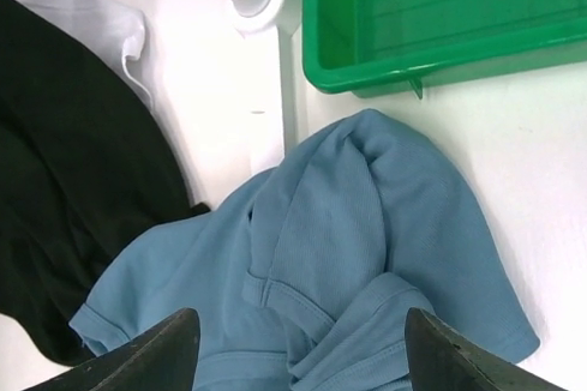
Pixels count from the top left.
Operator: Between saying the glossy green plastic tray at pixel x=389, y=25 is on the photo's right and saying it is on the photo's left, which is the mistake, the second or the first?
Robot: The second.
Operator: To approach the glossy green plastic tray at pixel x=389, y=25, should a gripper at the image's centre head left or right in the picture?
Robot: Right.
